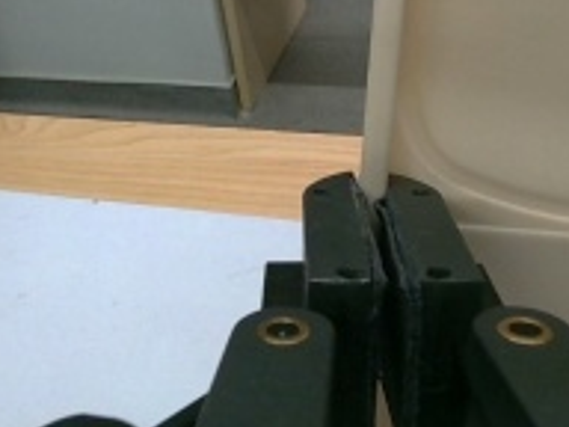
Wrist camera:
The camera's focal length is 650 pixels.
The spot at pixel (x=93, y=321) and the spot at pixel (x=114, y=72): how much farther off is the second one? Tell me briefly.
The gap is 51.8 inches.
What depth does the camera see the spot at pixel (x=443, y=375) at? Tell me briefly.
Looks like 2.9 inches.
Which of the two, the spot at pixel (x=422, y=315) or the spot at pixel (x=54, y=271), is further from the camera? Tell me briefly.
The spot at pixel (x=54, y=271) is farther.
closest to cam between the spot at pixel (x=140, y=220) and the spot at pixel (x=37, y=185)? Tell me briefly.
The closer one is the spot at pixel (x=140, y=220).
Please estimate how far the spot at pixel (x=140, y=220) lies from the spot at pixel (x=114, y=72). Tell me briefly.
Best guess: 53.7 inches.
